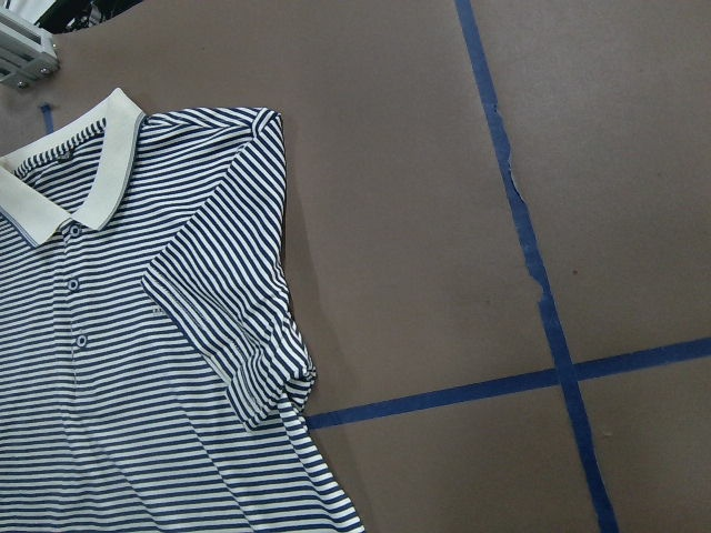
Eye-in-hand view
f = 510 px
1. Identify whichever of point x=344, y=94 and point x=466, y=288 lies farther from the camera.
point x=344, y=94
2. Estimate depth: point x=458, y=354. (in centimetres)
33.0
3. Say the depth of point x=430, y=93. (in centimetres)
36.3
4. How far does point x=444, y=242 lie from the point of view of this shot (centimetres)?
34.4
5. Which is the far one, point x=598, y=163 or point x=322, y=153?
point x=322, y=153
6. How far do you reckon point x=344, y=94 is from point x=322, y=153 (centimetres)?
4.8
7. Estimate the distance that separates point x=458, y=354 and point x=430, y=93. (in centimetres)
18.2
